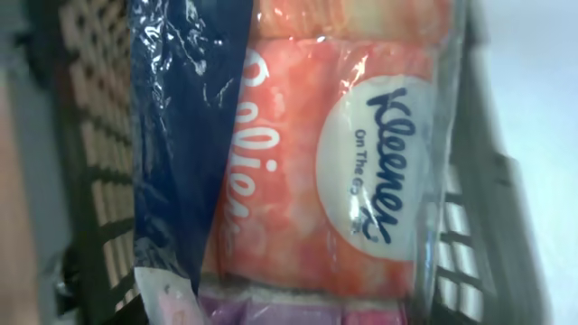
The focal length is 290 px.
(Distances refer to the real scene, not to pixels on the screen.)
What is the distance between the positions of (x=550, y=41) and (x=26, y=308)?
25.80 inches

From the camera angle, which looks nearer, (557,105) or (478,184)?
(478,184)

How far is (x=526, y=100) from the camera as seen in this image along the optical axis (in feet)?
1.111

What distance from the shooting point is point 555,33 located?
0.998 ft

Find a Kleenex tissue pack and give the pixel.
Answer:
(362, 181)

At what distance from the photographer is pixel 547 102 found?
12.64 inches

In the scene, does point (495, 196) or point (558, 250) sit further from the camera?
point (558, 250)

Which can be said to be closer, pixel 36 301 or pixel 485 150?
pixel 485 150

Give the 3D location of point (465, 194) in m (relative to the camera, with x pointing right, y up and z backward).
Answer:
(0.151, -0.028, -0.245)

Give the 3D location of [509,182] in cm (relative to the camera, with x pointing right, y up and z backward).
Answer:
(17.5, -1.6, -22.7)

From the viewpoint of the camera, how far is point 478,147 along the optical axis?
232 mm

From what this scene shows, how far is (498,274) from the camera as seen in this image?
231 millimetres

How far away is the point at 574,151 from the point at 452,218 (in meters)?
0.177

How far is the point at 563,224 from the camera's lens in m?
0.336

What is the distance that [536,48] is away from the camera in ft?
1.052

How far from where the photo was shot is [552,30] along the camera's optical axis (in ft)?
1.003

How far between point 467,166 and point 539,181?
0.611 feet

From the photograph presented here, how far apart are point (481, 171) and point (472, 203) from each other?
0.093ft
